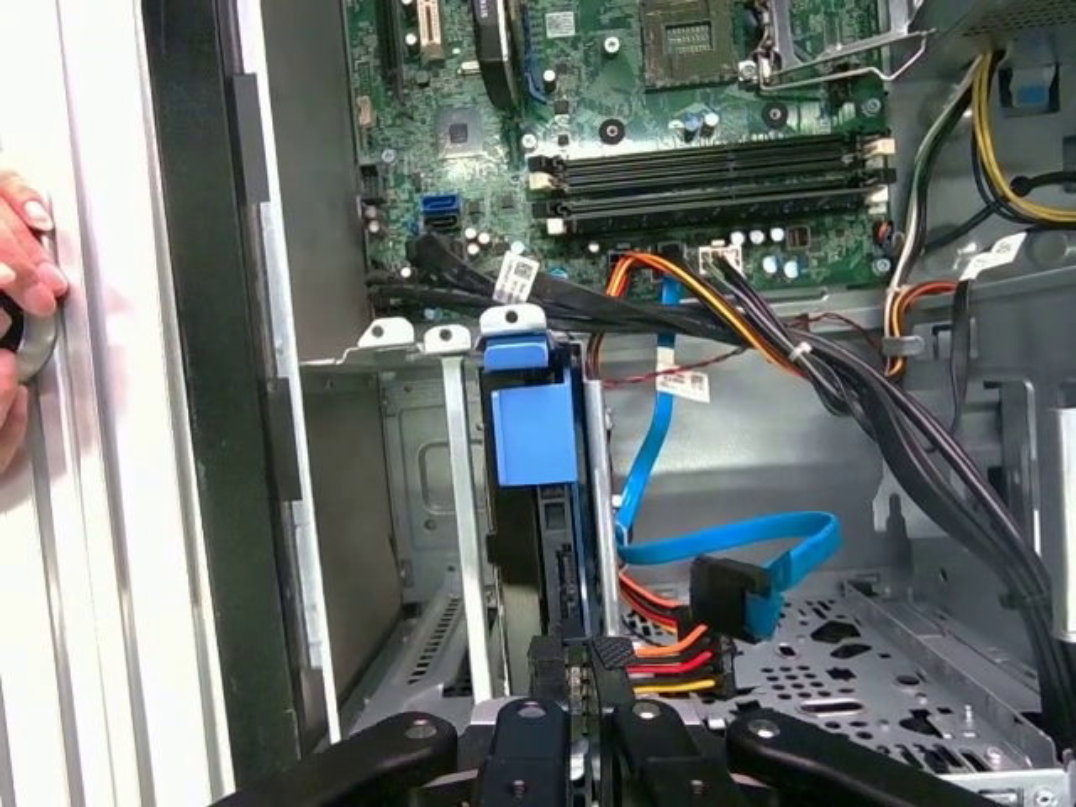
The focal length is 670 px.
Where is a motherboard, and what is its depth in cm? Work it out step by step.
Position in the image: (562, 133)
Opposite edges: (358, 145), (891, 145)
Size in pixels = 891 - 358 = 533 px
Physical size ≈ 24.3 cm
Depth = focal length × physical size / size in pixels = 670 × 24.3 / 533 = 30.5 cm
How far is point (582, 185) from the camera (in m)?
0.308
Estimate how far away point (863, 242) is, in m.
0.311
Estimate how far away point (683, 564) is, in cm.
33.9
